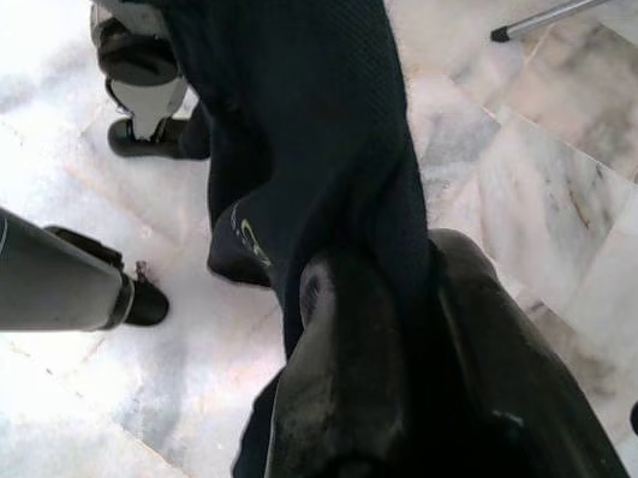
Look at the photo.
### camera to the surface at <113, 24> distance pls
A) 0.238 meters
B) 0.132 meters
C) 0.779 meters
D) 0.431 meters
D

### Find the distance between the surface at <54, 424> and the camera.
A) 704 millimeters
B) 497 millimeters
A

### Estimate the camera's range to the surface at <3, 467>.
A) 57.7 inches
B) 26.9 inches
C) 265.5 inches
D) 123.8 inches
B

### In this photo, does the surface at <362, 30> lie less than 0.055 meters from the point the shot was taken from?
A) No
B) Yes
A

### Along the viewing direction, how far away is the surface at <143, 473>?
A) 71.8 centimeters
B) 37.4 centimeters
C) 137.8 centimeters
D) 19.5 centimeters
A

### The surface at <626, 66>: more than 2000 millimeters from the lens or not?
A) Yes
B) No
B

